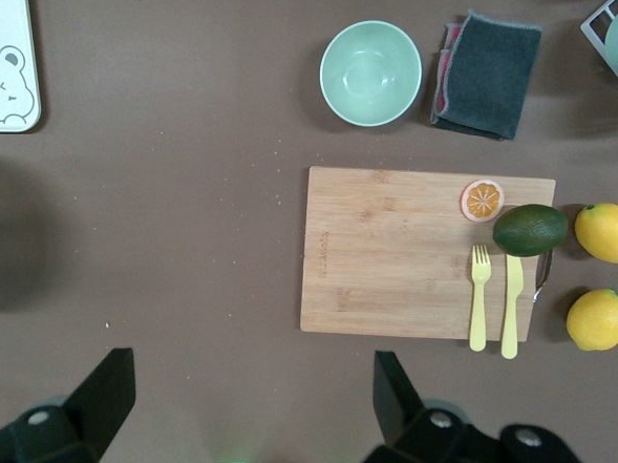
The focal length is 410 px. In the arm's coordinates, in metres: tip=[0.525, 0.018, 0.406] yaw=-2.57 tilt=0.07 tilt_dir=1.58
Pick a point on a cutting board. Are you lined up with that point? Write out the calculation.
Cutting board: pixel (408, 248)
Going straight down, the gripper lands at: (285, 203)
Error right in the image ≈ 0.169 m
Error up in the image ≈ -0.060 m
Image right, in the arm's axes = (cos(yaw), sin(yaw)) = (cos(-2.57), sin(-2.57)) = (-0.841, -0.541)
Image up, in the arm's axes = (-sin(yaw), cos(yaw)) = (0.541, -0.841)
Move = error right × image right + error up × image up = 0.169 × (-0.841, -0.541) + (-0.060) × (0.541, -0.841) = (-0.175, -0.041) m
Goal = tip + move = (0.525, 0.018) + (-0.175, -0.041) = (0.350, -0.023) m
Length of the move = √((-0.175)² + (-0.041)²) = 0.180 m
Lined up (within 0.02 m)? 0.180 ≥ 0.02, so no
